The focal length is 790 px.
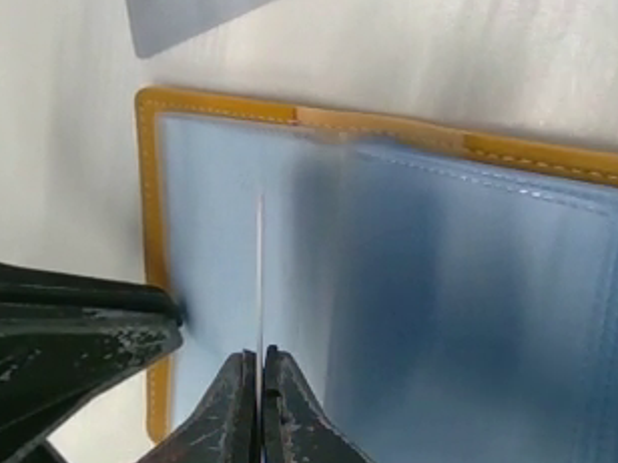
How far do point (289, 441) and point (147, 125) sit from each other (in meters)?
0.130

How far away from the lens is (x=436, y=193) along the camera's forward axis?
0.143 m

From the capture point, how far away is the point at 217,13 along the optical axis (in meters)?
0.188

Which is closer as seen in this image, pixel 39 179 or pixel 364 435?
pixel 364 435

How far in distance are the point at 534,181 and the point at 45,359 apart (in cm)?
12.5

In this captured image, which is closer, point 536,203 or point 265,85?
point 536,203

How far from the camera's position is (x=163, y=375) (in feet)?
0.731

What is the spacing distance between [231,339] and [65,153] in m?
0.092

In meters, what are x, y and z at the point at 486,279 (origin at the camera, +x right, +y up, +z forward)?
(0.031, -0.008, 0.137)

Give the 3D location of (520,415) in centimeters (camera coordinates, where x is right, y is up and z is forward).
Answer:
(3.7, -3.2, 13.6)

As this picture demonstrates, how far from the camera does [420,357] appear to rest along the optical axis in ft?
0.497

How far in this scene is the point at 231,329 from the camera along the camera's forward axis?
193 millimetres

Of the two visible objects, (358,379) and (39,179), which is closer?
(358,379)

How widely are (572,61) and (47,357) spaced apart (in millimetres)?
136

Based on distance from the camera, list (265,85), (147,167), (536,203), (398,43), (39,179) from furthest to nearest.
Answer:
(39,179)
(147,167)
(265,85)
(398,43)
(536,203)

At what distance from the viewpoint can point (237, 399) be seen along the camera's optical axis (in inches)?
4.47

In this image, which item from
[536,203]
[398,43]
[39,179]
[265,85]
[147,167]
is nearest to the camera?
[536,203]

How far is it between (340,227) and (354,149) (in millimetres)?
17

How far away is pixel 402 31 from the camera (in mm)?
153

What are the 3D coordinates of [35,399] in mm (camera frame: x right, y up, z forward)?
(-70, -43, 198)

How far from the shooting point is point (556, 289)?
12.7 centimetres

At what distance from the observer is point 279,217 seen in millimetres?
176

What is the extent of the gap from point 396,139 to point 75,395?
0.109 m
